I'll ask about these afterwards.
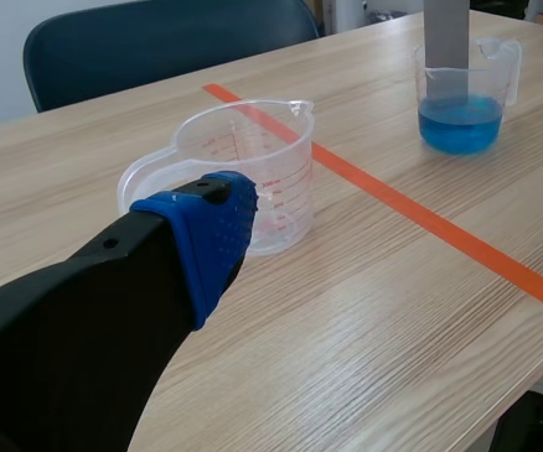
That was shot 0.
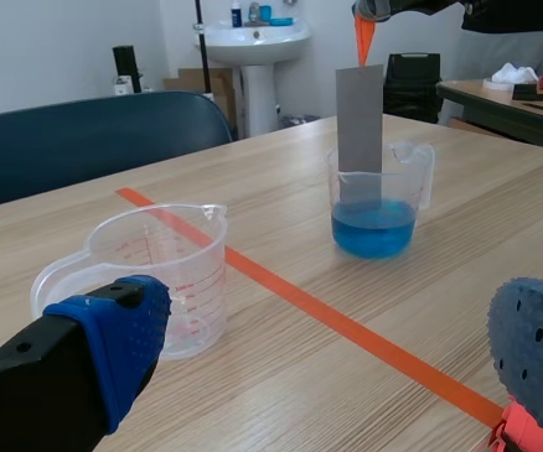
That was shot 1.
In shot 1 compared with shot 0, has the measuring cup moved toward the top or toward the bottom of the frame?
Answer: Toward the bottom.
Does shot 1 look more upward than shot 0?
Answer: Yes.
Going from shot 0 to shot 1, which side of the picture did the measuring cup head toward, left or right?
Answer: Left.
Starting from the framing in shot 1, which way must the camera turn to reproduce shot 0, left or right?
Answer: Left.
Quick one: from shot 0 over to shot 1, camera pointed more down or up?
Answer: Up.
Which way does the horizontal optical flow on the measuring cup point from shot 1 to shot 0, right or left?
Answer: Right.
